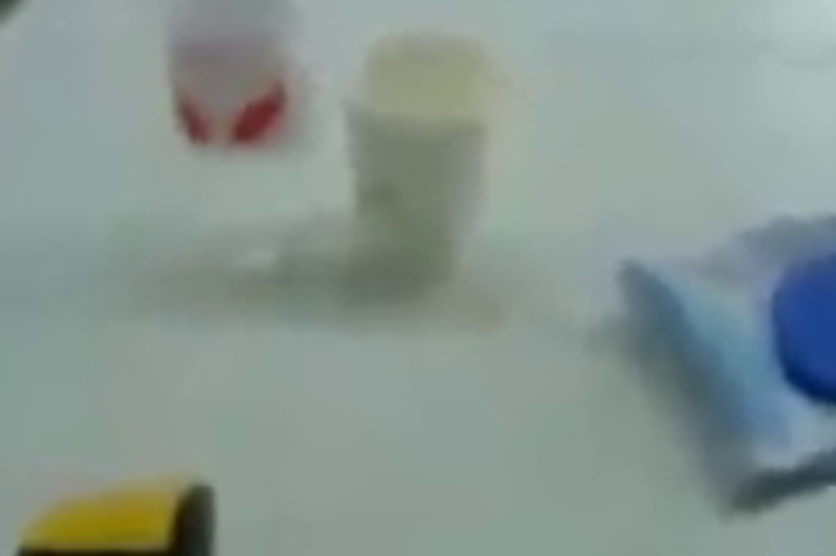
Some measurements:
Verify: width of the paper cup > 30mm? Write 1 for yes and 0 for no.
1
What is the depth value of the paper cup? Answer in a sentence.
The camera sees the paper cup at a depth of 276mm.
